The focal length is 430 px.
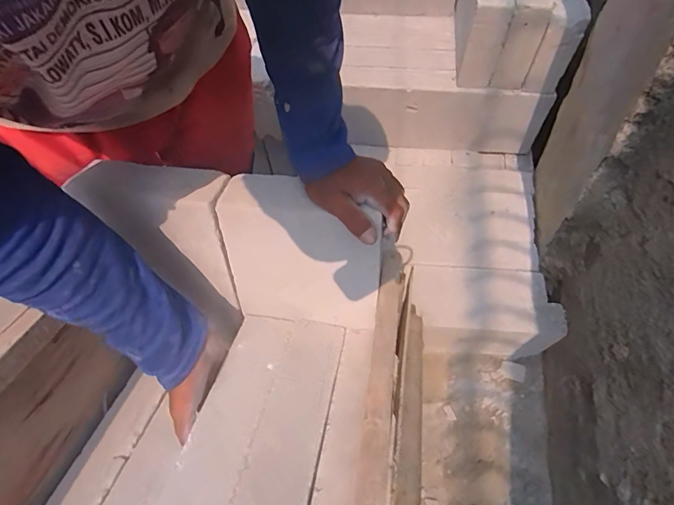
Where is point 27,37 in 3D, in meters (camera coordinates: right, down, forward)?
(-0.162, -0.112, 0.222)

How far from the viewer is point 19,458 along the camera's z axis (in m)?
0.582

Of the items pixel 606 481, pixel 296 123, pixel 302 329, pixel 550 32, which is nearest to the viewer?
pixel 296 123

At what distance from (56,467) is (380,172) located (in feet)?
2.063

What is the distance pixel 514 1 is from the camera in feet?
2.707

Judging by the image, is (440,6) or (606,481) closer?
(606,481)

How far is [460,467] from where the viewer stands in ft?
3.178

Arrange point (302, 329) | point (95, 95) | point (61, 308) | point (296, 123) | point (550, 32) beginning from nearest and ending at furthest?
point (95, 95) < point (61, 308) < point (296, 123) < point (302, 329) < point (550, 32)

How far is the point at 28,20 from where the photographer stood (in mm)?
215

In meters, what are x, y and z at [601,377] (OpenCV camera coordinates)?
(0.454, 0.215, 0.729)

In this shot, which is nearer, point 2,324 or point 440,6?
point 440,6

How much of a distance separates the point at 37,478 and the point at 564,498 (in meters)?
0.925

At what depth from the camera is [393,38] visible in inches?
41.57

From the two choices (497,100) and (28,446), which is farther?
(497,100)

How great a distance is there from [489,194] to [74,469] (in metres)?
1.008

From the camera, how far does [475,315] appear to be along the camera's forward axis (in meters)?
0.929

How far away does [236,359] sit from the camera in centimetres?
55.9

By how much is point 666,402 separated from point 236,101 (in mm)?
726

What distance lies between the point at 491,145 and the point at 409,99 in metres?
0.257

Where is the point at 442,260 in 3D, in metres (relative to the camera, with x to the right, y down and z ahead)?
(0.246, 0.020, 0.997)

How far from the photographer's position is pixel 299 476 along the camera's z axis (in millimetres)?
447

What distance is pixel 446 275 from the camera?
979 millimetres

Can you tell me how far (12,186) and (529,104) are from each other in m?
1.007
